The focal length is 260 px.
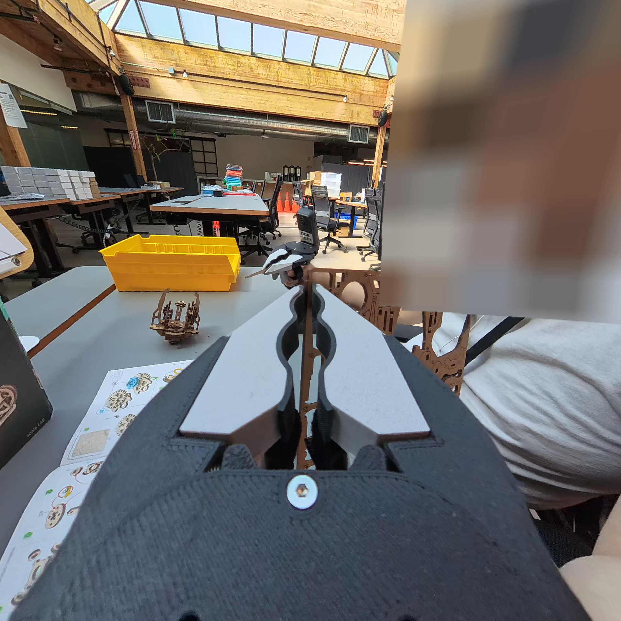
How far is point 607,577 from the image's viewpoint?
0.600 ft

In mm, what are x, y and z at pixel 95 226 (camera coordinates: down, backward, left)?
(-1142, -3543, 2923)

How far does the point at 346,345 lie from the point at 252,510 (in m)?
0.055

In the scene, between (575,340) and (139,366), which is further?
(139,366)

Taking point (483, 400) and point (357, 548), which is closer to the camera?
point (357, 548)

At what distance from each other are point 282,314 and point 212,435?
54 mm

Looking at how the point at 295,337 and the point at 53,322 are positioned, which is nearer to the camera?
the point at 295,337

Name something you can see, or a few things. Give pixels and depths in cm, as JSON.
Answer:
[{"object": "laser-cut wooden sheet", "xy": [443, 363], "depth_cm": 18.5}]

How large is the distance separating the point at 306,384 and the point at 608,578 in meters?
0.258

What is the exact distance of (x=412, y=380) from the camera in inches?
3.07

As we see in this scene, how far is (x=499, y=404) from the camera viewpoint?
13.66 inches

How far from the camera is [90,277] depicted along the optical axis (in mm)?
710

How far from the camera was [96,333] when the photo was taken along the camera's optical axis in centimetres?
47.3

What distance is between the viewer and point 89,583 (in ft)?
0.131

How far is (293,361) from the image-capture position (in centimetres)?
43.9

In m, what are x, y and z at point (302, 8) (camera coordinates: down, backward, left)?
(-3.785, -3.270, 0.095)

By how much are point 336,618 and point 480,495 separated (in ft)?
0.116

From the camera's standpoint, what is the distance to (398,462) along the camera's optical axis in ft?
0.192
